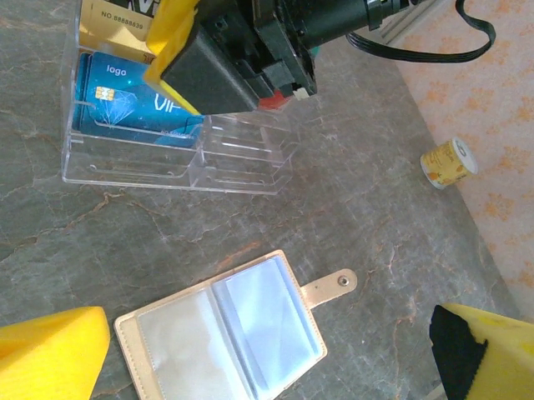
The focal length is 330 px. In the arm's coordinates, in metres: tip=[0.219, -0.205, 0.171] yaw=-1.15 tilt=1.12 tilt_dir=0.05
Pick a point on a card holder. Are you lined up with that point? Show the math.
Card holder: at (234, 337)
Where the gripper would land, going straight down: (118, 363)
Offset right in the picture ≈ 0.080 m
Offset up in the picture ≈ 0.021 m
Picture right, in the arm's axes = (cos(yaw), sin(yaw)) = (cos(-1.15), sin(-1.15)) = (0.408, -0.913)
Picture up, in the arm's axes = (-sin(yaw), cos(yaw)) = (0.913, 0.408)
Move = offset right × picture right + offset up × picture up = 0.080 × (0.408, -0.913) + 0.021 × (0.913, 0.408) = (0.052, -0.064) m
New position = tip + move = (0.219, -0.205) + (0.052, -0.064) = (0.271, -0.269) m
Length of the move = √(0.052² + (-0.064)²) = 0.082 m
Lined up (within 0.02 m)? 0.082 ≥ 0.02, so no
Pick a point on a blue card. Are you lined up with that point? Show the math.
Blue card: at (125, 110)
Where the gripper would land, going straight down: (118, 363)
Offset right in the picture ≈ -0.042 m (measured parallel to the ground, though from here the point appears right of the landing spot)
Offset up in the picture ≈ 0.154 m
Picture right, in the arm's axes = (cos(yaw), sin(yaw)) = (cos(-1.15), sin(-1.15)) = (0.408, -0.913)
Picture up, in the arm's axes = (-sin(yaw), cos(yaw)) = (0.913, 0.408)
Move = offset right × picture right + offset up × picture up = -0.042 × (0.408, -0.913) + 0.154 × (0.913, 0.408) = (0.123, 0.101) m
New position = tip + move = (0.219, -0.205) + (0.123, 0.101) = (0.342, -0.104) m
Length of the move = √(0.123² + 0.101²) = 0.159 m
Lined up (within 0.02 m)? 0.159 ≥ 0.02, so no
